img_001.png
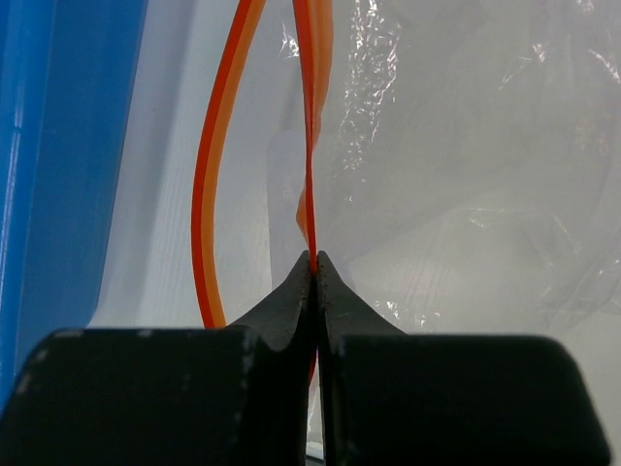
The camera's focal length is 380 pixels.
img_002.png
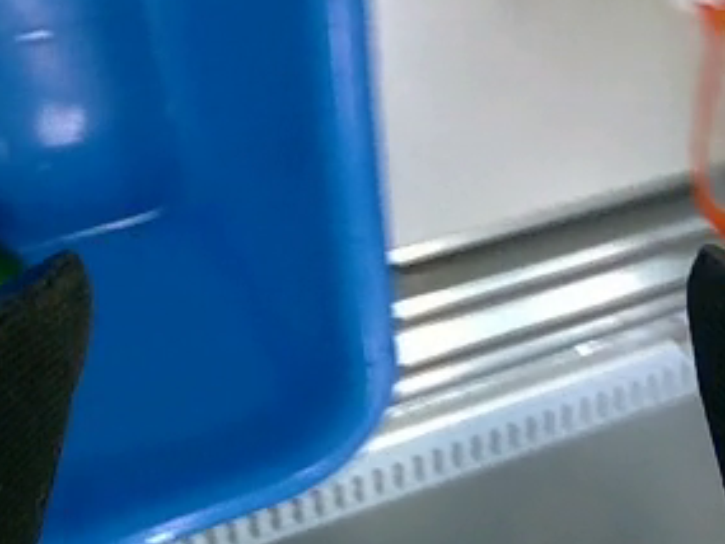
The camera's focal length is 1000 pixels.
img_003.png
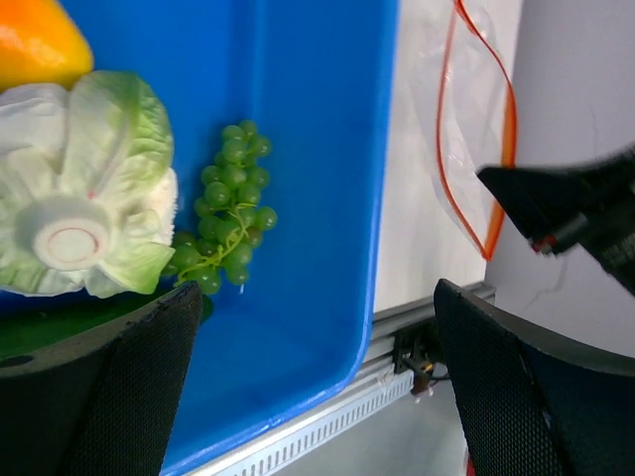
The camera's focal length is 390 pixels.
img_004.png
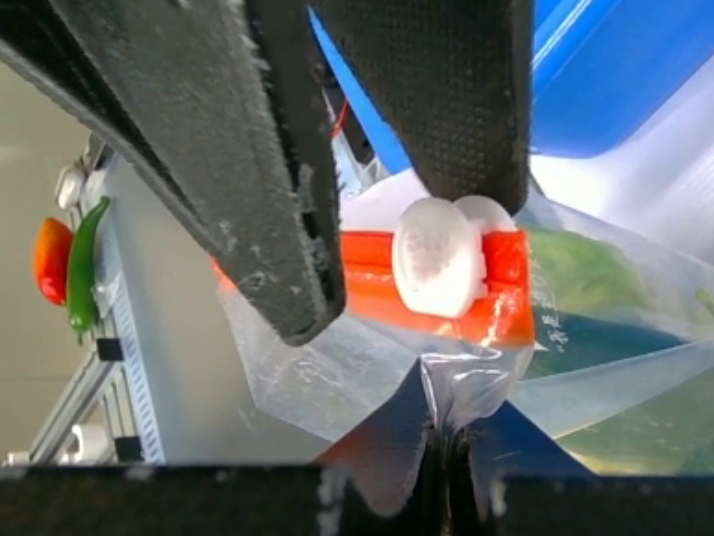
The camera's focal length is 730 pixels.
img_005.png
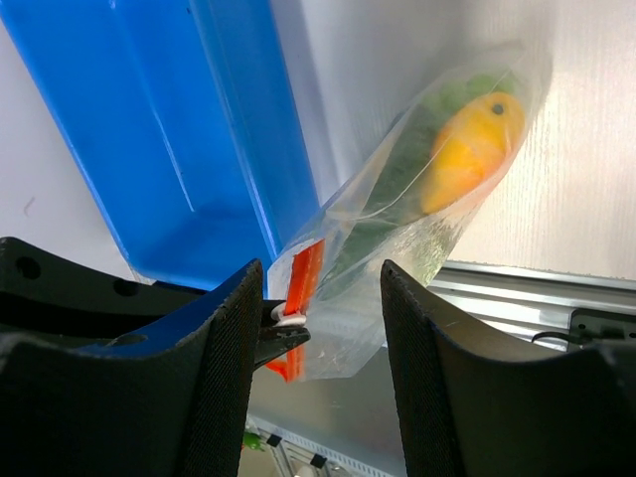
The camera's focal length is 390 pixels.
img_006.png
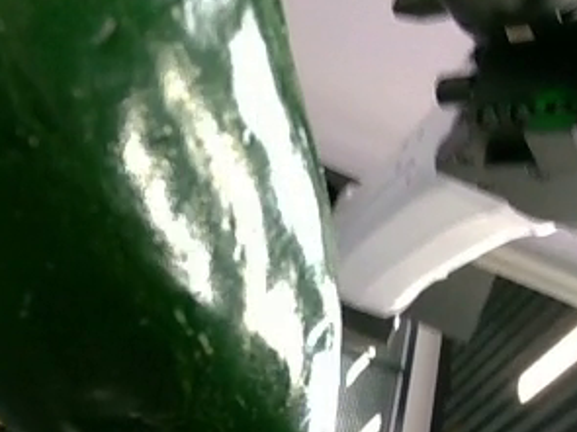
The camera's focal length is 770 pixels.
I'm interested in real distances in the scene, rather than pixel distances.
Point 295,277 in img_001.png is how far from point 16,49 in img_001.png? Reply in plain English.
Straight line: 6.4 in.
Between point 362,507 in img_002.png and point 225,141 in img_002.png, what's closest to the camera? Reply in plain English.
Point 225,141 in img_002.png.
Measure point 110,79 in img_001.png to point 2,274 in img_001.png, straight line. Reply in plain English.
I get 5.0 in.
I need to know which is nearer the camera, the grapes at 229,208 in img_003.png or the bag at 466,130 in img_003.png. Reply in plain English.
The grapes, it seems.
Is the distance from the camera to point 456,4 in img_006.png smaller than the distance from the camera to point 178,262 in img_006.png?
no
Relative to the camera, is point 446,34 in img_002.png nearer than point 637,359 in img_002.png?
yes
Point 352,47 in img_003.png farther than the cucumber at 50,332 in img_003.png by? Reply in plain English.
2.3 in more distance.
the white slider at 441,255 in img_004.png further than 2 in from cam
yes
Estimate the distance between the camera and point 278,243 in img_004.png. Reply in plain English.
The camera is 3.2 in from point 278,243 in img_004.png.
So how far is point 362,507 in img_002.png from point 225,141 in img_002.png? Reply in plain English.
Roughly 10.5 in.
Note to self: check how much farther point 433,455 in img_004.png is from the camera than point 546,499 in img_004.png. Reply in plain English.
Looks like 2.2 in.
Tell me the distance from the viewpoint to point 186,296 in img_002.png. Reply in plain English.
Looks like 14.5 in.
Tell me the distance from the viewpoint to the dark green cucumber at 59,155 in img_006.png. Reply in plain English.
That's 2.2 in.
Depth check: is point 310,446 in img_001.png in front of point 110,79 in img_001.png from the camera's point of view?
no
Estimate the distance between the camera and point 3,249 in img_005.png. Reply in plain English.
About 4.8 in.
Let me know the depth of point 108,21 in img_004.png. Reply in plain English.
Roughly 2.9 in from the viewpoint.
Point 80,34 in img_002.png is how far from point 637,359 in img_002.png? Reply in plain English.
The distance is about 14.0 in.
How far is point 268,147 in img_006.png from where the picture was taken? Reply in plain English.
2.9 in, roughly.
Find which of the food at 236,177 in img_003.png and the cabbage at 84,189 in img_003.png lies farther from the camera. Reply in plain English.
My answer is the food.
